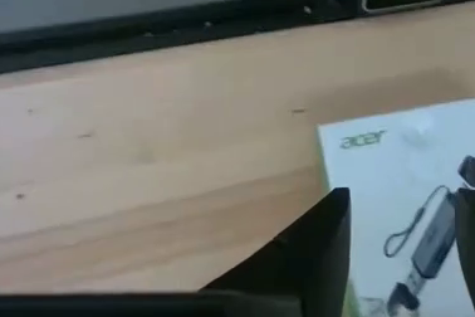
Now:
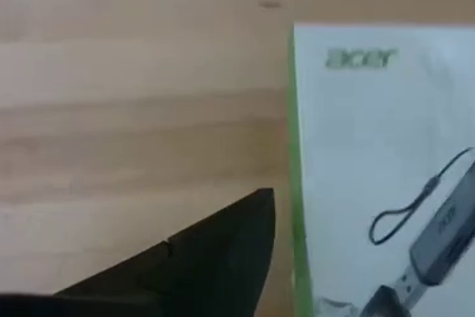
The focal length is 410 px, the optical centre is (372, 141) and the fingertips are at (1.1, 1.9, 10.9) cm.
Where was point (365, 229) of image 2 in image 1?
[381, 248]
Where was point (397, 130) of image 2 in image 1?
[392, 181]
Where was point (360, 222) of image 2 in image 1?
[377, 243]
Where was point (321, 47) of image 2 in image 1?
[336, 136]
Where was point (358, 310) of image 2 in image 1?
[385, 301]
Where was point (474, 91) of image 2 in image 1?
[439, 147]
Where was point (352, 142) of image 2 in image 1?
[365, 193]
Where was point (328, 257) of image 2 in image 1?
[360, 269]
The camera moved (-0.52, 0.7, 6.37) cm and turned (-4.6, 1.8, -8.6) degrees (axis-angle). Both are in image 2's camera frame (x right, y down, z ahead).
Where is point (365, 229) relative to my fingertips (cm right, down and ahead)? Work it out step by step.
Match in image 1: (381, 248)
Lens distortion: small
Corrected for the turn = (381, 248) rotated by (4.6, -1.8, 8.6) degrees = (355, 213)
Disparity in y = 213 − 229 = -16 px
Pixels from centre = 213 − 141 = 72 px
Depth = (focal length × move down − pixels from centre × move ahead) / disparity = (410 × 0.7 − 72 × 6.37) / (-16) = (287 − 458.64) / (-16) = -171.64 / (-16) = 10.7 cm
Right of the camera = (x − centre x) × depth / focal length = (365 − 372) × 10.7 / 410 = -0.2 cm
Down from the camera = (y − centre y) × depth / focal length = (229 − 141) × 10.7 / 410 = 2.3 cm
Offset = (right, down, depth) − fingertips = (-0.2, 2.3, 10.7) − (1.1, 1.9, 10.9) = (-1.3, 0.4, -0.2) cm
Between the fingers? yes
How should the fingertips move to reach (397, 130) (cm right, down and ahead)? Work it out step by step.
Match in image 1: (392, 181)
Lens distortion: small
Corrected for the turn = (392, 181) rotated by (4.6, -1.8, 8.6) degrees = (375, 150)
Disparity in x = 375 − 397 = -22 px
Pixels from centre = 375 − 372 = 3 px
Depth = (focal length × move right − pixels from centre × move ahead) / disparity = (410 × (-0.52) − 3 × 6.37) / (-22) = (-213.2 − 19.11) / (-22) = -232.31 / (-22) = 10.6 cm
Right of the camera = (x − centre x) × depth / focal length = (397 − 372) × 10.6 / 410 = 0.6 cm
Down from the camera = (y − centre y) × depth / focal length = (130 − 141) × 10.6 / 410 = -0.3 cm
Offset = (right, down, depth) − fingertips = (0.6, -0.3, 10.6) − (1.1, 1.9, 10.9) = (-0.5, -2.2, -0.3) cm
Between the fingers? no
